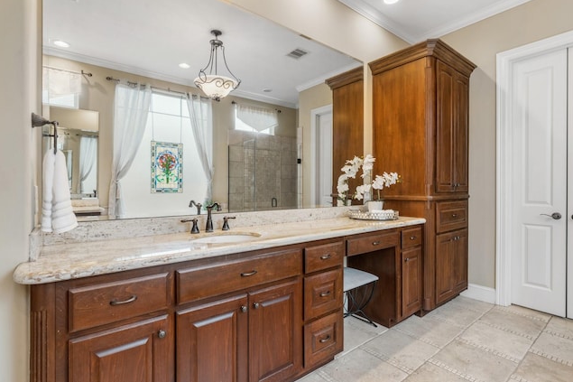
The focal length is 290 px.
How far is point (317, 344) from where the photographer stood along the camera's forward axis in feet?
5.96

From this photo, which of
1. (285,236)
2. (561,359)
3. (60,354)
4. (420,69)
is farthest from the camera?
(420,69)

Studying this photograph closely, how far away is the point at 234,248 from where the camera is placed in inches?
54.9

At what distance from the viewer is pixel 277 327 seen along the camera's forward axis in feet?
5.26

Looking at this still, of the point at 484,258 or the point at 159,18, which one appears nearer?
the point at 159,18

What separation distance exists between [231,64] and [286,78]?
54cm

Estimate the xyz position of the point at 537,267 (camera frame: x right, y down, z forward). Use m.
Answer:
(2.41, 0.74, 2.79)

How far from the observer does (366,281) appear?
7.52 ft

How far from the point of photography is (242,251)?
56.6 inches

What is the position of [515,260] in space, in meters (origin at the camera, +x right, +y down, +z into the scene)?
(2.30, 0.70, 2.91)

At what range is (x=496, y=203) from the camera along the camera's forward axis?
116 inches

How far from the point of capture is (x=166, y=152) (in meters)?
1.83

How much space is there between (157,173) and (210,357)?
1088 mm

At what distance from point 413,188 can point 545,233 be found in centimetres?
131

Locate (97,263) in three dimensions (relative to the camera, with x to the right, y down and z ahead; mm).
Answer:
(-712, 273, 1097)

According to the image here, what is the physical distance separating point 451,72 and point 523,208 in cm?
151

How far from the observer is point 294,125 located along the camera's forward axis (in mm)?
2522

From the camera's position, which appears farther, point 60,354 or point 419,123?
point 419,123

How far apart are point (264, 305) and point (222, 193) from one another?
844 millimetres

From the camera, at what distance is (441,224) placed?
2.76 m

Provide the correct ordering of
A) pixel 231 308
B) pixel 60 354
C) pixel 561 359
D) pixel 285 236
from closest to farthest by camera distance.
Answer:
pixel 60 354 → pixel 231 308 → pixel 285 236 → pixel 561 359

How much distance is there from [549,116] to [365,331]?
260 centimetres

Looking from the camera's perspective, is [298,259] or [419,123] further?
[419,123]
